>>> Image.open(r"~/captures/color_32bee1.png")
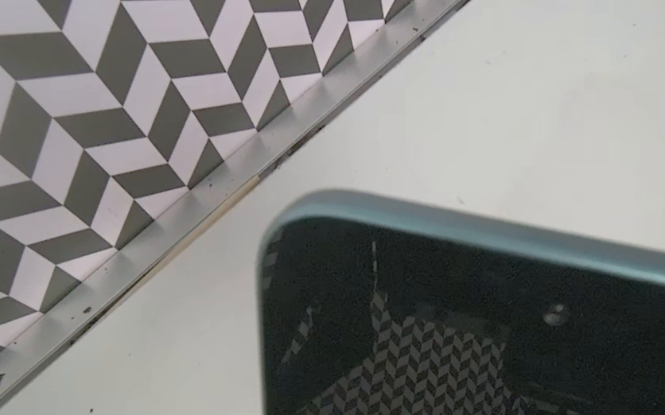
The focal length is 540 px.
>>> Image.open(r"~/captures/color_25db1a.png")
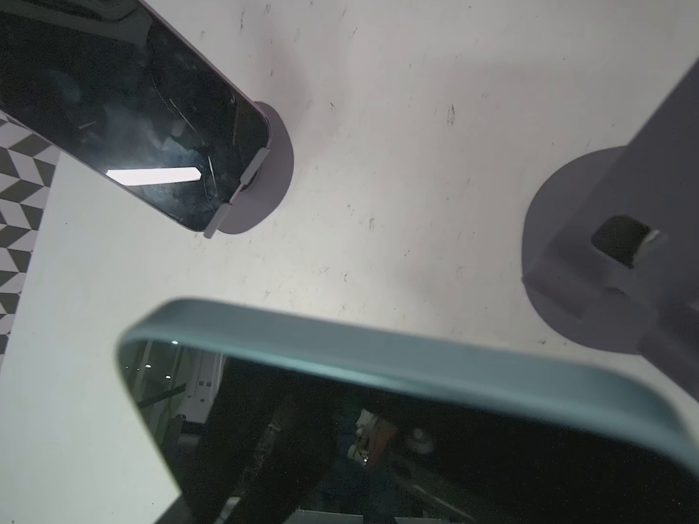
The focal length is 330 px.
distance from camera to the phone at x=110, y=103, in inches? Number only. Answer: 5.9
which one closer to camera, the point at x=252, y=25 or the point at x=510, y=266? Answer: point at x=510, y=266
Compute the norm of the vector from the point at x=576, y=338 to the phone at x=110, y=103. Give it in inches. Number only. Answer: 8.9
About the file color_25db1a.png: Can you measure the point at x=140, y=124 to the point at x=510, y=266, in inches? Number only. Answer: 7.2
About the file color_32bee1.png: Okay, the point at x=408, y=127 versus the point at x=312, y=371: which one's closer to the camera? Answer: point at x=312, y=371
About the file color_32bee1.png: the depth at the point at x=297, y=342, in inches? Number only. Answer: 3.2
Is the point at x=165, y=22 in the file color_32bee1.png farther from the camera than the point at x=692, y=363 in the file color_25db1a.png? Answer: Yes
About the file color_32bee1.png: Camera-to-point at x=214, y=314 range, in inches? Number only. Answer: 10.5
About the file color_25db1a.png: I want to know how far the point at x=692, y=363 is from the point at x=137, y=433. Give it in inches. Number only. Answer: 12.6
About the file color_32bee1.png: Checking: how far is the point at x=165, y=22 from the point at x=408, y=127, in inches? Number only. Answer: 4.9
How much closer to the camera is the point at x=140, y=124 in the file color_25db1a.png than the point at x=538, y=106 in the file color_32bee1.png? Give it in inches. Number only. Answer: 5.0
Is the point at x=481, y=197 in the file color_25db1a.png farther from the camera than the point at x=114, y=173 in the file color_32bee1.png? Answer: No
